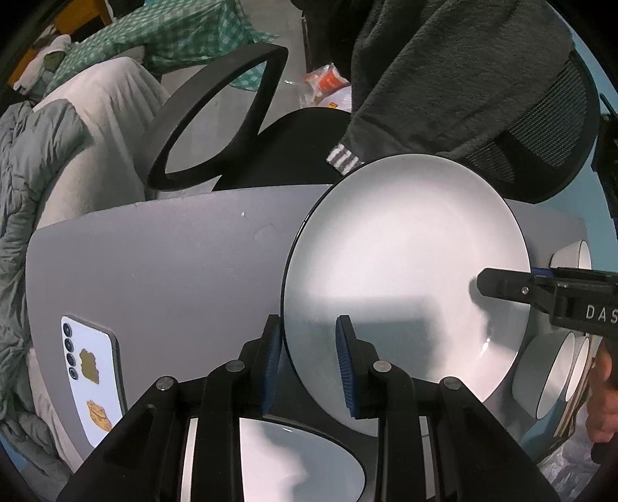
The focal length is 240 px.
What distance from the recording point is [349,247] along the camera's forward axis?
121 millimetres

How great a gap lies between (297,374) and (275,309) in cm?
4.9

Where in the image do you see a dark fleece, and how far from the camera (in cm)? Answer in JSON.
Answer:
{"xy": [444, 77], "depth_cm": 20.6}

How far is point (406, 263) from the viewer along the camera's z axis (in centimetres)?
13.1

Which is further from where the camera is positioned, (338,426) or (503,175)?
(503,175)

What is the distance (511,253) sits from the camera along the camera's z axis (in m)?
0.12

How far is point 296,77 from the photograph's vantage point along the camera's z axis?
0.82 m

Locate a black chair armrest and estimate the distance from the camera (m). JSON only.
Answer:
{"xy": [216, 116], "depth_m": 0.774}

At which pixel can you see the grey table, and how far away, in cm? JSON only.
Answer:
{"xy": [174, 270], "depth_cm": 13.3}

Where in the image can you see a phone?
(90, 367)

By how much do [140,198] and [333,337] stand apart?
78.7 cm

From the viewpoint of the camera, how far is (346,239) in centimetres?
11.9

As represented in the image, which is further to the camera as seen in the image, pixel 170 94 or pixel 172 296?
pixel 170 94

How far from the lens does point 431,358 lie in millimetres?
128

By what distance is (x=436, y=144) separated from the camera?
0.31 m

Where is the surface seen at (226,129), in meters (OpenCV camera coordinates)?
(-0.314, -0.497, 0.778)

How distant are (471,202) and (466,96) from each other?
0.767ft

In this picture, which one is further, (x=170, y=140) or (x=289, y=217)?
(x=170, y=140)

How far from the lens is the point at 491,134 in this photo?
0.23 m

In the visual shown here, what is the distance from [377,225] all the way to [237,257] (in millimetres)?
83

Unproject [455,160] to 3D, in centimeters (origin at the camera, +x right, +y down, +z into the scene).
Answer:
(23.8, -16.0, 30.7)
